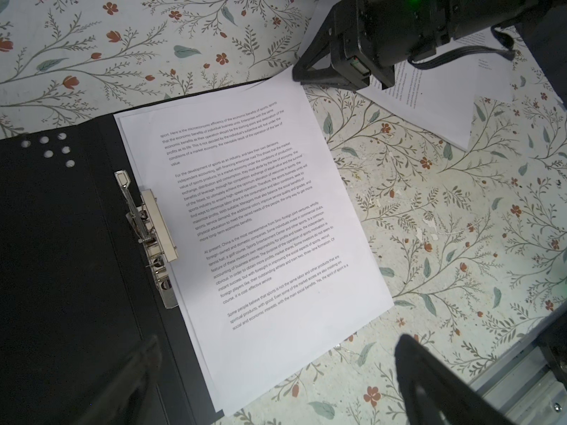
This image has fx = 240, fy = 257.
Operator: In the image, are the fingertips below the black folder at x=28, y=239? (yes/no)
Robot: Yes.
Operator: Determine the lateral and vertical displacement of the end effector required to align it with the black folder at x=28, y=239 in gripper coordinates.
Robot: It's 22 cm to the left and 3 cm down in the gripper's frame.
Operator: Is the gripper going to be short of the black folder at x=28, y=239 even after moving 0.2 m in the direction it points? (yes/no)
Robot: no
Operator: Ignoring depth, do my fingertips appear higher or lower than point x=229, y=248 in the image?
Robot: In the image, the fingertips appear lower than point x=229, y=248.
